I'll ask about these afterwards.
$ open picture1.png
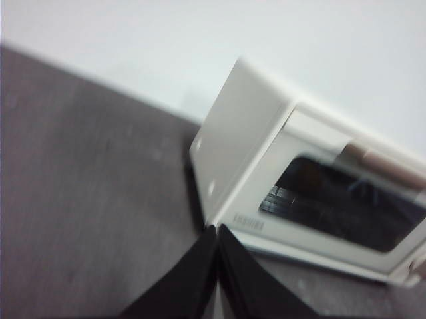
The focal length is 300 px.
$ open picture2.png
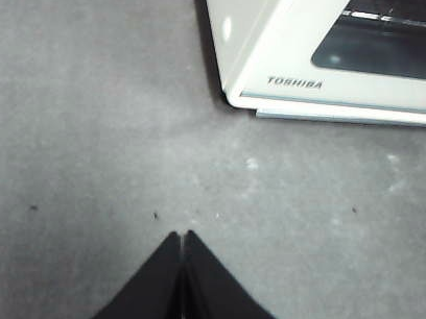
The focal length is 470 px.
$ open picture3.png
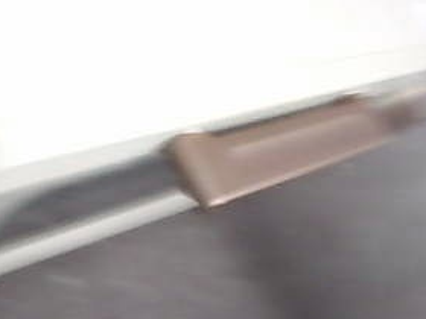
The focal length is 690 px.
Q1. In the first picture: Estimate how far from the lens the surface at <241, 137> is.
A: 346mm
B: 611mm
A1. A: 346mm

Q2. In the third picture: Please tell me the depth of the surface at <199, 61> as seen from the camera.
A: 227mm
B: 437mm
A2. A: 227mm

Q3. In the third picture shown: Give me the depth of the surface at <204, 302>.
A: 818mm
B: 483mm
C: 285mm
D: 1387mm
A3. B: 483mm

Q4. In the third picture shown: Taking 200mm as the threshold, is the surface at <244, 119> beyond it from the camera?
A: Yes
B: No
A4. A: Yes

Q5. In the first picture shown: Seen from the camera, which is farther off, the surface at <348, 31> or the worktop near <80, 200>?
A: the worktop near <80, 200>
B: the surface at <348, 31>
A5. B: the surface at <348, 31>

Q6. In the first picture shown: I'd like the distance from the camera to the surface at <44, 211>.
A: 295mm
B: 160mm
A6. A: 295mm

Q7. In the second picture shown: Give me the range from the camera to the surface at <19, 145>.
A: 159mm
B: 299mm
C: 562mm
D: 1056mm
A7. B: 299mm

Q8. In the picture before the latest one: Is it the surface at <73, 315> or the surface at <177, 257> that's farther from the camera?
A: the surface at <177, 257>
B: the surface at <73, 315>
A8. B: the surface at <73, 315>

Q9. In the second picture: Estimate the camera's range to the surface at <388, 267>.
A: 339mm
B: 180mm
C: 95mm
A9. A: 339mm

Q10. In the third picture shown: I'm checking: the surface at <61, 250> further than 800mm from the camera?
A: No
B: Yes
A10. A: No

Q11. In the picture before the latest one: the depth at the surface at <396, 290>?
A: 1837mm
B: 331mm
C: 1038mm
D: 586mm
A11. B: 331mm

